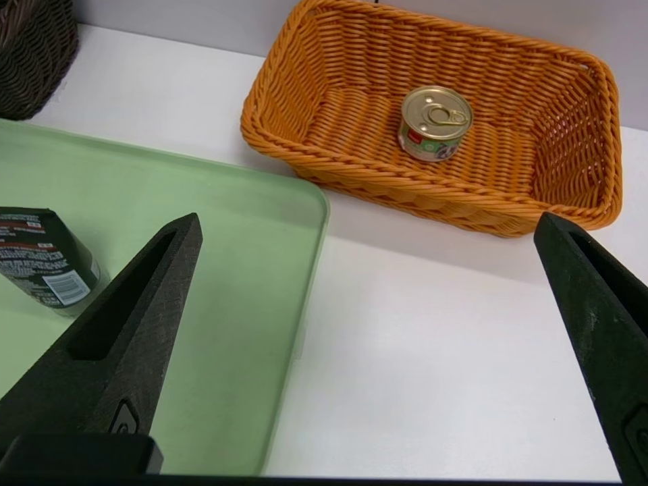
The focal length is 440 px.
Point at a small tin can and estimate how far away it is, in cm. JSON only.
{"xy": [437, 110], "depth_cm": 41.1}
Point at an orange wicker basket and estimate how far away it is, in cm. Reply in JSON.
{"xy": [360, 51], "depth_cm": 44.1}
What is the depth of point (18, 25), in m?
0.364
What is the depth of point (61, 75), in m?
0.468
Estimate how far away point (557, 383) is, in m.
0.341
